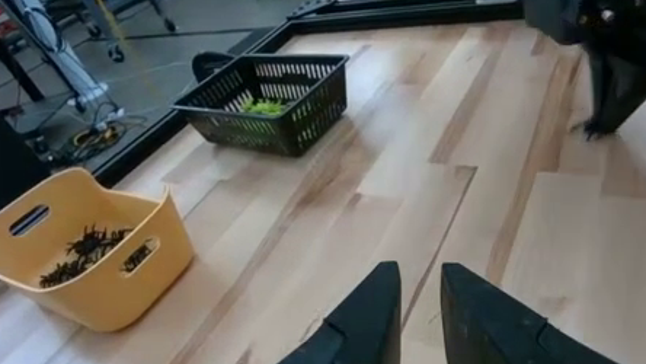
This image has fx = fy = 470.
> From the camera, how far is pixel (541, 220)? No need to be exact.
Roughly 29cm.
> What's the distance to pixel (403, 198) from the camera position? No need to be exact.
Roughly 35cm.
> How far from pixel (476, 326) is pixel (335, 137)? No need to be exact.
Roughly 38cm.
> How far does pixel (105, 208) lie from the point of view of this shot? No need to be exact.
Roughly 42cm.
> Is pixel (269, 332) farther from the camera than pixel (335, 137), or is it the other way around?
Pixel (335, 137).
